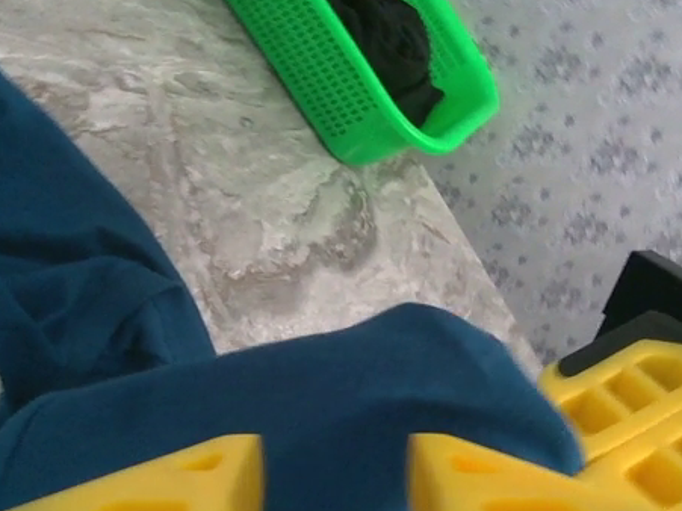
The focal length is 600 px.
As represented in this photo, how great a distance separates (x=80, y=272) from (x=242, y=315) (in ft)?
0.408

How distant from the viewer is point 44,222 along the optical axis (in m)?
0.321

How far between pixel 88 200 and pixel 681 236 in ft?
1.900

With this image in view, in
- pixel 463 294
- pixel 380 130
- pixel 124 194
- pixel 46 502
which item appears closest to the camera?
pixel 46 502

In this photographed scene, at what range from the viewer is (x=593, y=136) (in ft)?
2.106

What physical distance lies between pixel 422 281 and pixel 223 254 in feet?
0.757

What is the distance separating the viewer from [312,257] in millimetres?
485

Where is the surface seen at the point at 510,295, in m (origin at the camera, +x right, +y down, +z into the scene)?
(0.211, 0.050, 0.748)

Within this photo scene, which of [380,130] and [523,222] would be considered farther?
[523,222]

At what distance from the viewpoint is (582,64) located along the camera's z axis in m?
0.625

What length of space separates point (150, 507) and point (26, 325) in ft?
0.778

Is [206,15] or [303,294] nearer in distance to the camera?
[303,294]

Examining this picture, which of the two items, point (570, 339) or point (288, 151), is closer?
point (288, 151)

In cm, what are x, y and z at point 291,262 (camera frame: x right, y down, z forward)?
(-3.9, 0.5, 46.6)

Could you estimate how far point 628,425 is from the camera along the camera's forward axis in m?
0.129

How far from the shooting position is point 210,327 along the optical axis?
388mm

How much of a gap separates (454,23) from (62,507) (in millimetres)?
681

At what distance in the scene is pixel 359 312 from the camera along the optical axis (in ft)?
1.632

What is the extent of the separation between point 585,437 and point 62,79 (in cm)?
38.3

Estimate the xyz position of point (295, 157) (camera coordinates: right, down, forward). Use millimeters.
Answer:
(-40, -86, 523)

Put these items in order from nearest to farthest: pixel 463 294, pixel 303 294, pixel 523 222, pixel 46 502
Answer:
pixel 46 502
pixel 303 294
pixel 463 294
pixel 523 222

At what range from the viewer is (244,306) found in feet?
1.361

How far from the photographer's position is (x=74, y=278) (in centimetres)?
30.9
